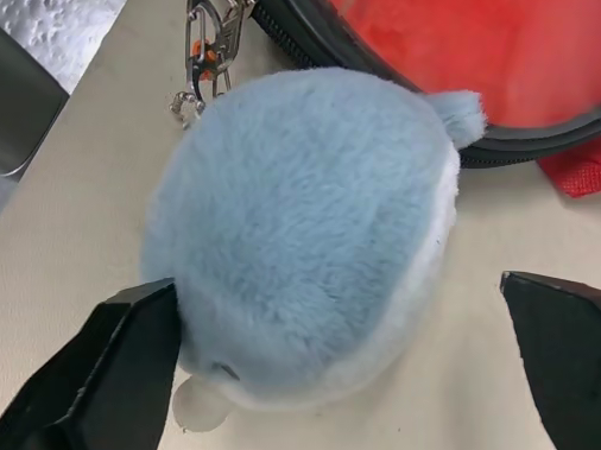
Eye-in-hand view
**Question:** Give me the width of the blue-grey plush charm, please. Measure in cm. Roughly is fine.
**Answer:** 6 centimetres.

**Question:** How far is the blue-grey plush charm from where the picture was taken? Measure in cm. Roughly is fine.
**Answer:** 9 centimetres.

